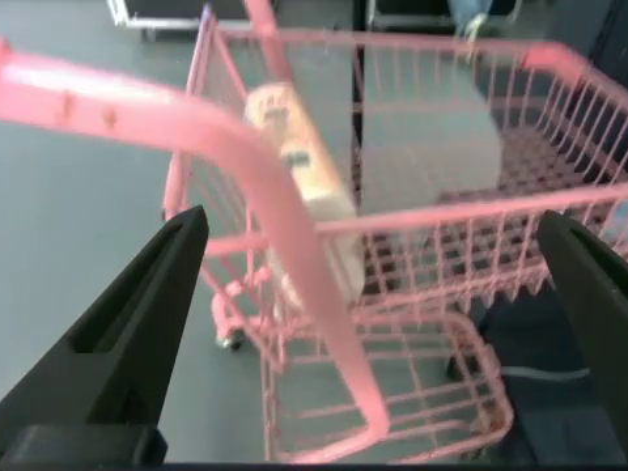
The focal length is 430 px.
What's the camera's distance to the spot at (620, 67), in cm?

56.7

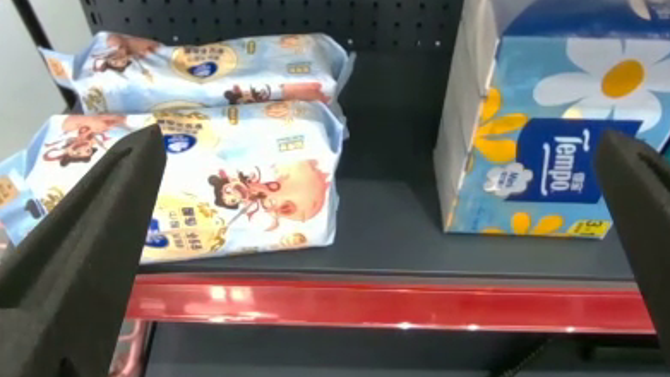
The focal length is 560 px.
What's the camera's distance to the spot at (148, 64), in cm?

45.2

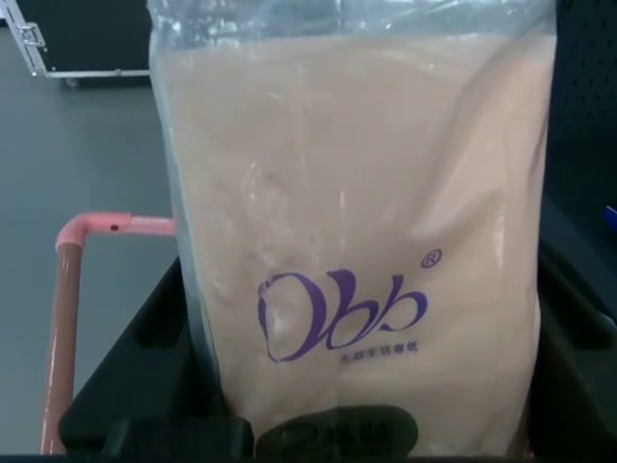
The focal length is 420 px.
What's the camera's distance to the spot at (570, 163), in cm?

61.9

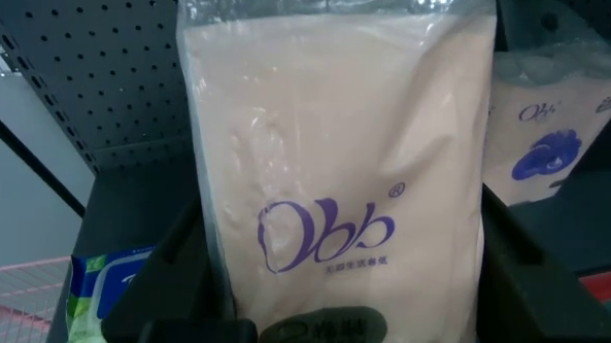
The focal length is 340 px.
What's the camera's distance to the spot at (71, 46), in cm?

41.3

